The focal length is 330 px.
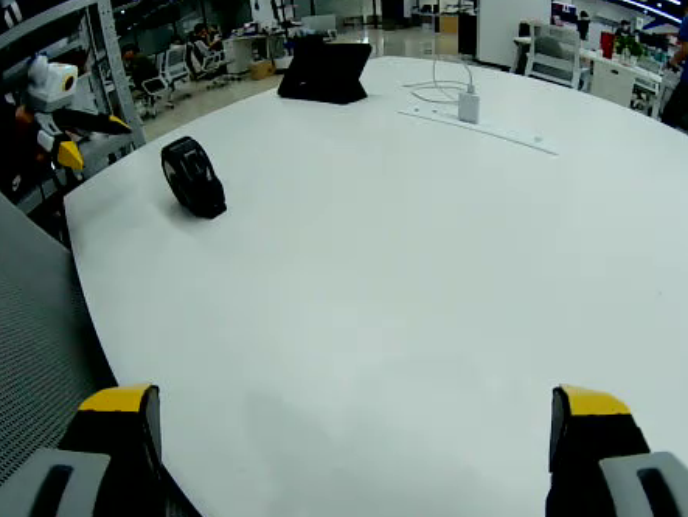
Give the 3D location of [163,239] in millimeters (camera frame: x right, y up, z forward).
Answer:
(-211, 19, 345)

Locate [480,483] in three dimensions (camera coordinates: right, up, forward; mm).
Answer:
(79, -134, 148)

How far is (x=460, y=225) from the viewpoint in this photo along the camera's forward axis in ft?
1.041

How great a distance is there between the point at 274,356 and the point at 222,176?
31.2 cm

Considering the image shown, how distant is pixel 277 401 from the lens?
0.203 metres

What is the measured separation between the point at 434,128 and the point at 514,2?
5352mm

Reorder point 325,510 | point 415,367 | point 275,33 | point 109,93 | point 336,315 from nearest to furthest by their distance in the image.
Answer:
point 325,510 < point 415,367 < point 336,315 < point 109,93 < point 275,33

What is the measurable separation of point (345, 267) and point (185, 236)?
0.192 metres

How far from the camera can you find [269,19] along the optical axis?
4.932 metres

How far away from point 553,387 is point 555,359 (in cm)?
2.4

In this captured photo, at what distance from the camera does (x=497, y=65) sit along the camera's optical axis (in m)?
4.282

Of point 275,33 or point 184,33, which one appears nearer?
point 275,33

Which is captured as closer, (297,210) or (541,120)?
(297,210)

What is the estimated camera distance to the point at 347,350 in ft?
0.751

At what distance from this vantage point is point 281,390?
0.209 metres

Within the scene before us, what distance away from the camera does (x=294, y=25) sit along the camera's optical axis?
439.3 cm

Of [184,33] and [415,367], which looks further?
[184,33]

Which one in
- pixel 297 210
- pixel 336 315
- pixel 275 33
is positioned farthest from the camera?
pixel 275 33

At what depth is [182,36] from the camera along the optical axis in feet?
15.603

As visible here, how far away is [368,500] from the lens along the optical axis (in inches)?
5.94

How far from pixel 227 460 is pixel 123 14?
7.359 metres

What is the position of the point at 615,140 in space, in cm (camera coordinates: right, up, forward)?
(56.2, 23.1, 47.5)

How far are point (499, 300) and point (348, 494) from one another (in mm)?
184
